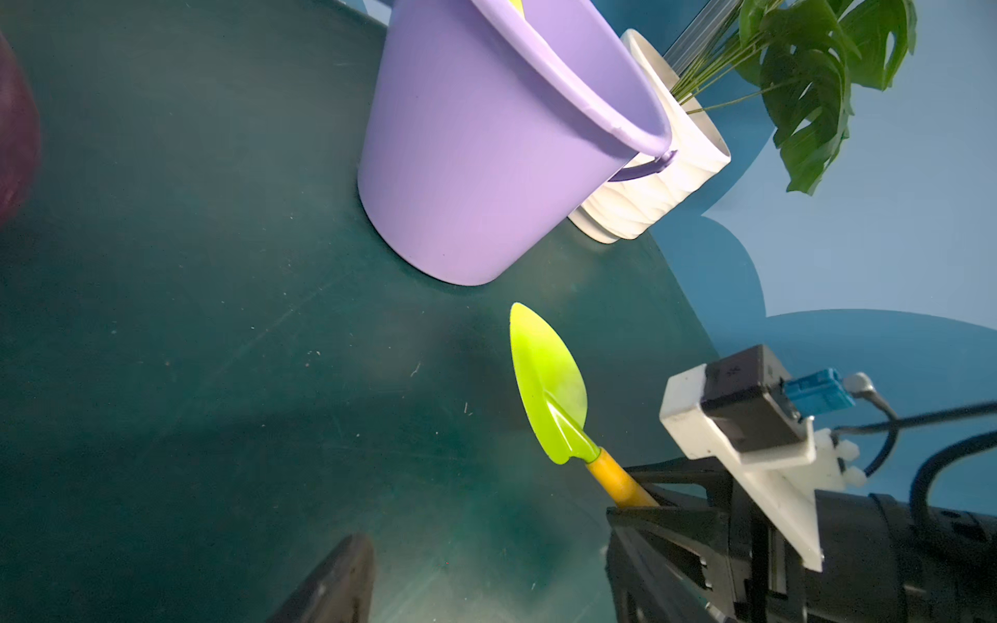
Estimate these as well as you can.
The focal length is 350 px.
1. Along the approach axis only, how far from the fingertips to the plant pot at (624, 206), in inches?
16.2 inches
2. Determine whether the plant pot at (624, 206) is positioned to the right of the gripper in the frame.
Yes
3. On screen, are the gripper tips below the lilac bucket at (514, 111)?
Yes
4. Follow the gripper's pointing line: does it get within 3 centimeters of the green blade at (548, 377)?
No
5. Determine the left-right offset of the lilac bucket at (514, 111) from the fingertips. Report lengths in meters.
Right by 0.011 meters
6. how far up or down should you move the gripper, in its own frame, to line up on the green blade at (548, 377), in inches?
Down by 1.4 inches
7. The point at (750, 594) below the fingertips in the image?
Yes
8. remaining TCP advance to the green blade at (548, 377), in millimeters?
121 millimeters
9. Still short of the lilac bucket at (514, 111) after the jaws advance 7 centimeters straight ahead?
Yes
